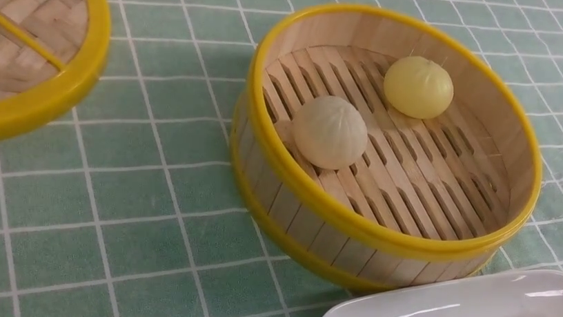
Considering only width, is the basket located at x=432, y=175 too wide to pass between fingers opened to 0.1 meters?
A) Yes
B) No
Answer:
A
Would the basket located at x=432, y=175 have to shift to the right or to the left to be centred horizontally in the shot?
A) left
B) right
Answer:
A
